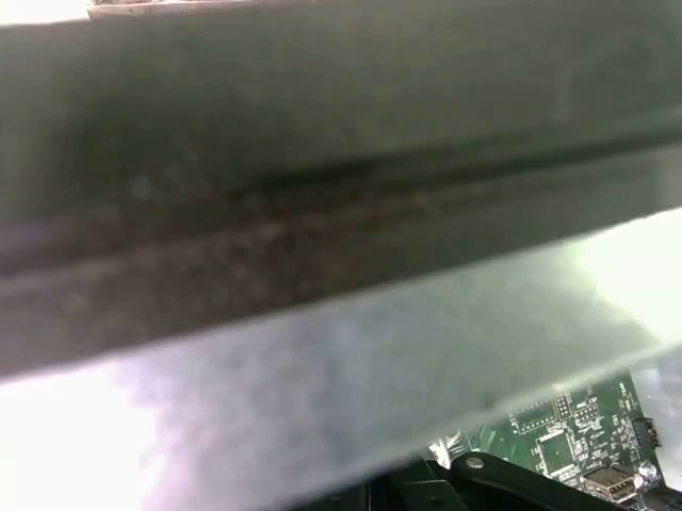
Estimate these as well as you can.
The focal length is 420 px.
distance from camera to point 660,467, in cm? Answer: 19.4
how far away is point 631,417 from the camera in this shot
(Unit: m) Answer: 0.195
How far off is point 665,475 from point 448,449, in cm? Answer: 11.1
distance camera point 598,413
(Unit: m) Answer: 0.191
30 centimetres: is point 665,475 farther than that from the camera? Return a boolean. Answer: false
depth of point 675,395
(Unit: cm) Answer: 21.8
